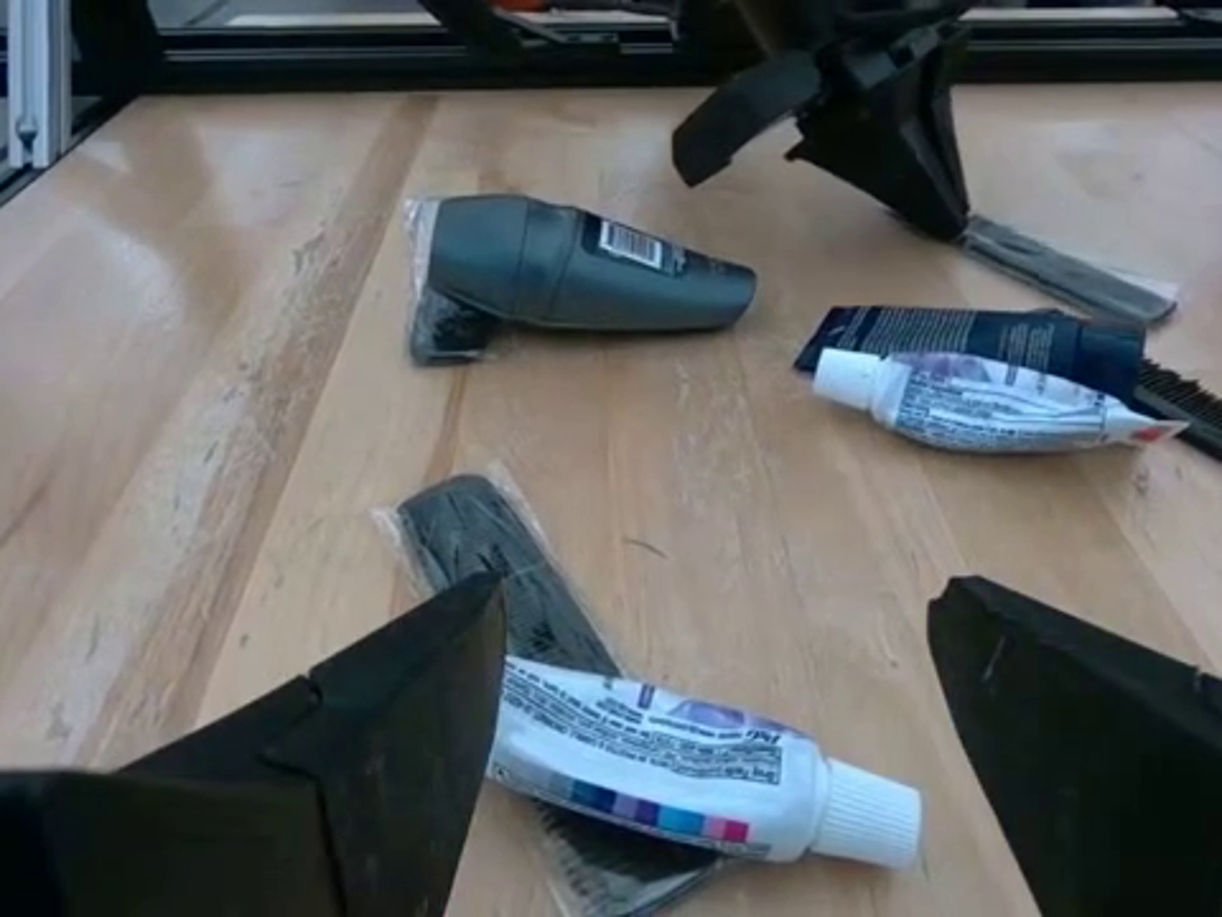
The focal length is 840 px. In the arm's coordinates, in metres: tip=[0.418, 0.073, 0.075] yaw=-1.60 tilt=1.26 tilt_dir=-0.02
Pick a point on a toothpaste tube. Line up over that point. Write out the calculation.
Toothpaste tube: pixel (683, 757)
Going straight down, the gripper lands at: (710, 835)
Error right in the image: about -0.004 m
Error up in the image: about 0.014 m
Image right, in the arm's axes = (cos(yaw), sin(yaw)) = (cos(-1.60), sin(-1.60)) = (-0.029, -1.000)
Image up, in the arm's axes = (-sin(yaw), cos(yaw)) = (1.000, -0.029)
Move = error right * image right + error up * image up = -0.004 * (-0.029, -1.000) + 0.014 * (1.000, -0.029) = (0.014, 0.004) m
Target = tip + move = (0.418, 0.073) + (0.014, 0.004) = (0.432, 0.077) m
Distance to move = sqrt(0.014^2 + 0.004^2) = 0.015 m
Already lined up (within 0.02 m)? 0.015 < 0.02, so yes
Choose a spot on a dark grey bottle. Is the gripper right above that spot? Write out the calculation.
Dark grey bottle: pixel (568, 268)
Going straight down, the gripper lands at: (710, 835)
Error right in the image: about -0.035 m
Error up in the image: about 0.179 m
Image right, in the arm's axes = (cos(yaw), sin(yaw)) = (cos(-1.60), sin(-1.60)) = (-0.029, -1.000)
Image up, in the arm's axes = (-sin(yaw), cos(yaw)) = (1.000, -0.029)
Move = error right * image right + error up * image up = -0.035 * (-0.029, -1.000) + 0.179 * (1.000, -0.029) = (0.180, 0.030) m
Target = tip + move = (0.418, 0.073) + (0.180, 0.030) = (0.598, 0.103) m
Distance to move = sqrt(0.180^2 + 0.030^2) = 0.182 m
Lined up (within 0.02 m)? 0.182 >= 0.02, so no
